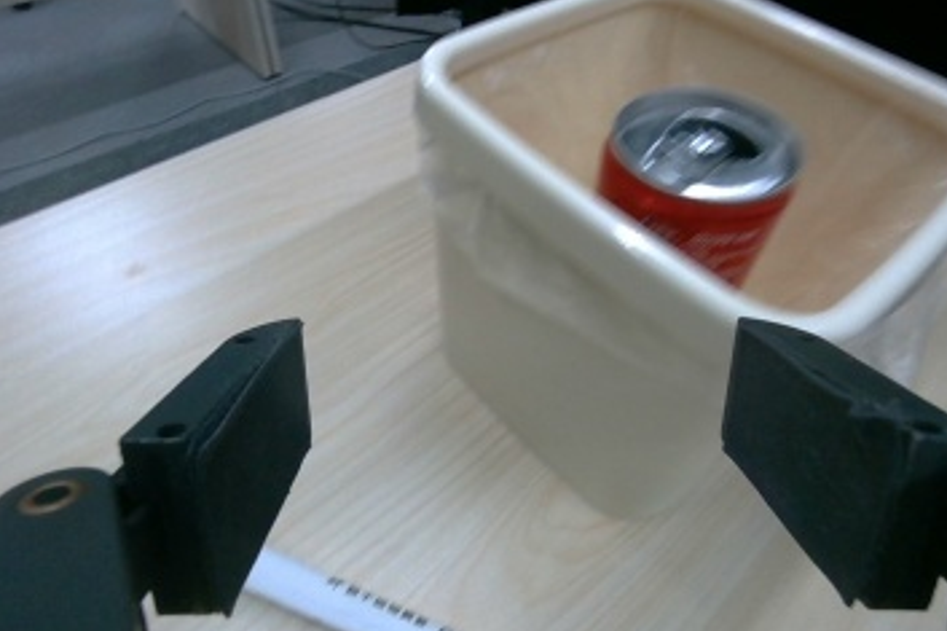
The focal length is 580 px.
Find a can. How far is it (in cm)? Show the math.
Position in the image: (701, 157)
Edge pixels: (619, 118), (777, 213)
Apparent size = sqrt((777 - 619)**2 + (213 - 118)**2) = 184 px
Actual size ~ 5.3 cm
Depth = focal length * actual size / apparent size = 580 * 5.3 / 184 = 16.7 cm
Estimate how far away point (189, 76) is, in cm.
163.6
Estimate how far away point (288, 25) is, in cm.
184.4
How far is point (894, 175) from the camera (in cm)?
22.6
